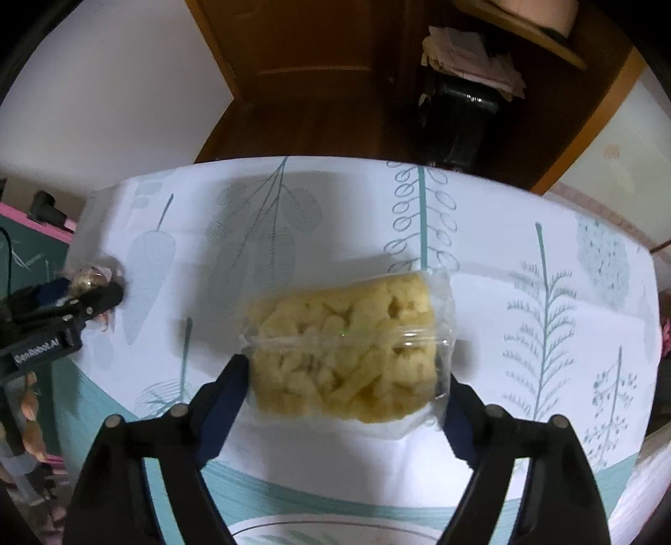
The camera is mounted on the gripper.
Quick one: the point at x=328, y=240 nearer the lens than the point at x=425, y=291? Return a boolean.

false

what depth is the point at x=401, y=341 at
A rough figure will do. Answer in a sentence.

The depth of the point at x=401, y=341 is 9 centimeters.

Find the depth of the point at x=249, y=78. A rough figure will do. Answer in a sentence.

Relative to the camera, the point at x=249, y=78 sits at a depth of 90 centimeters.

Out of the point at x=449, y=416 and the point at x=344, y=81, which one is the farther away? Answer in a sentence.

Comparing how far the point at x=449, y=416 and the point at x=344, y=81 are from the camera, the farther is the point at x=344, y=81.

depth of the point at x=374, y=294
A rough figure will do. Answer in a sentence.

The camera sees the point at x=374, y=294 at a depth of 10 centimeters.

